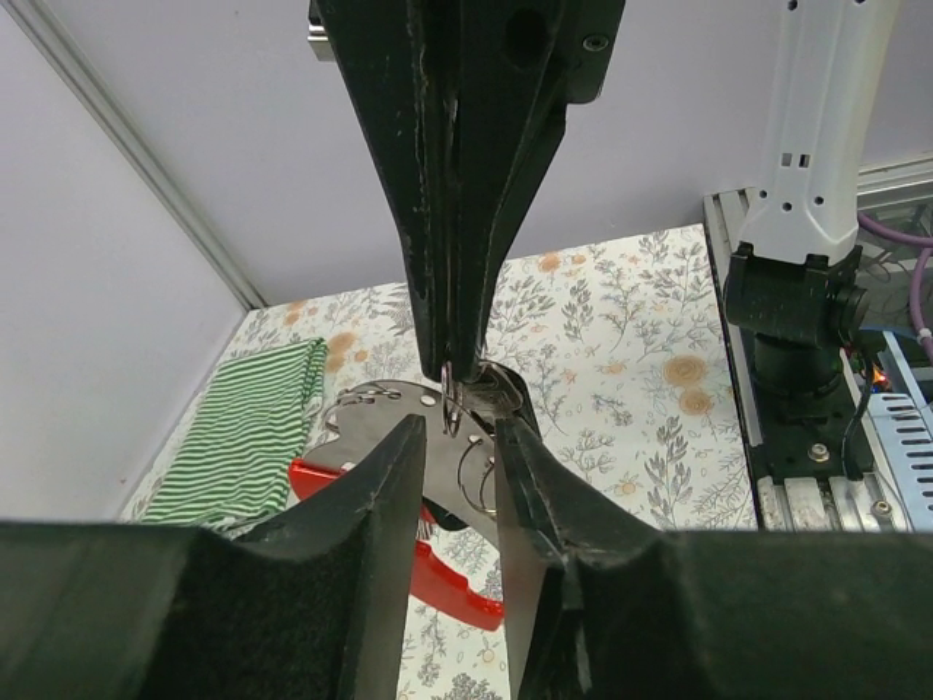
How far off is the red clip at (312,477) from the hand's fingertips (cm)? roughly 5.8 cm
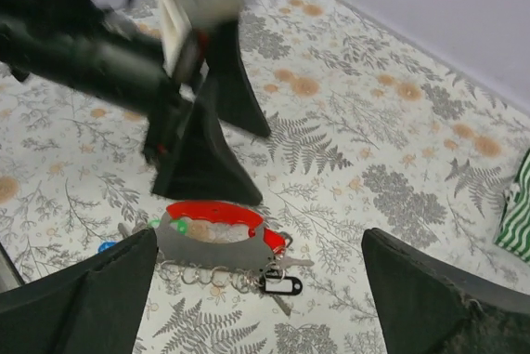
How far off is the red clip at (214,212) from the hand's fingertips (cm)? roughly 30.2 cm
